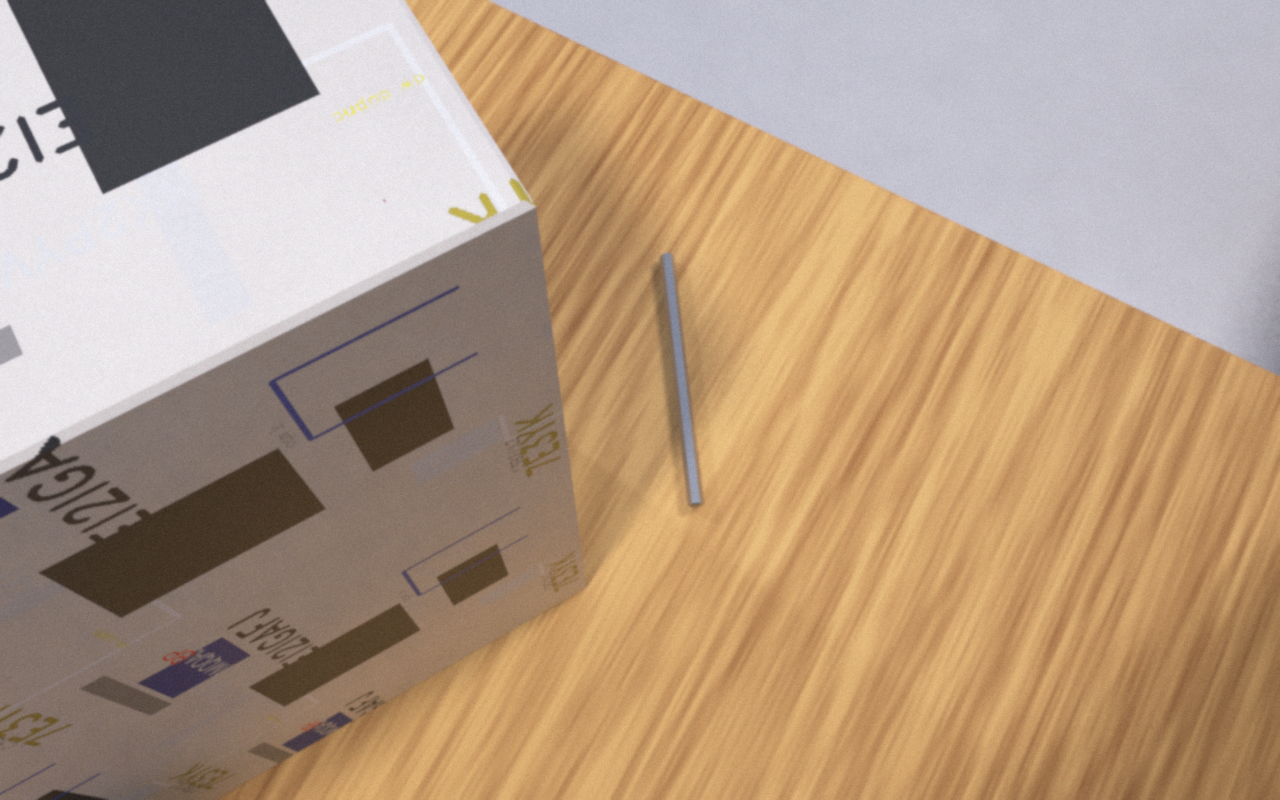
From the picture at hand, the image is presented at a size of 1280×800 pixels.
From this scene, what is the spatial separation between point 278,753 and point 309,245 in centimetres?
16.5

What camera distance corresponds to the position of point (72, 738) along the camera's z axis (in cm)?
18.1

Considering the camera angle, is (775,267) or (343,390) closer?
(343,390)

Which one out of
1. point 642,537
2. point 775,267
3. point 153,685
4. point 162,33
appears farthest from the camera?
point 775,267

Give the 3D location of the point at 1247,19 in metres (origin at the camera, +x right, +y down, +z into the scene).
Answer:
(0.727, -0.455, 1.491)

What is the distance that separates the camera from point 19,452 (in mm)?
112

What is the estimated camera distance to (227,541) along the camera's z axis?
151mm

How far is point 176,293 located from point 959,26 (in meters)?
1.494

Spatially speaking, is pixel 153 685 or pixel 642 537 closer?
pixel 153 685

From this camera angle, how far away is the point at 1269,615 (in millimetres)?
275

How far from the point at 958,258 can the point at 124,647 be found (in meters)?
0.216

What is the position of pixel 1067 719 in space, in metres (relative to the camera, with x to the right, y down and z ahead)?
(0.091, 0.068, 0.267)

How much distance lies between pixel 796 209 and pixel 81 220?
0.215 m

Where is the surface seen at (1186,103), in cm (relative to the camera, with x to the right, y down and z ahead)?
(63.4, -34.4, 144.6)

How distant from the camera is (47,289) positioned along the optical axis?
11.8cm

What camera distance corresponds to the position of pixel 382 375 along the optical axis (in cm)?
13.6

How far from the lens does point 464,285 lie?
0.422ft

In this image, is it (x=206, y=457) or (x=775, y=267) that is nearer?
(x=206, y=457)

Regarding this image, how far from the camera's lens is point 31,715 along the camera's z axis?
16.5 centimetres

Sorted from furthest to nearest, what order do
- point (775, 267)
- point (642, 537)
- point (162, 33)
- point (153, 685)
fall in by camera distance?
point (775, 267) > point (642, 537) > point (153, 685) > point (162, 33)

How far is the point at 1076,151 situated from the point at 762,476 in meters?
1.264

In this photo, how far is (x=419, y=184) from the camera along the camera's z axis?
0.402 ft

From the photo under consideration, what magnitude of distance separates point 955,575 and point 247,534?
17.4cm
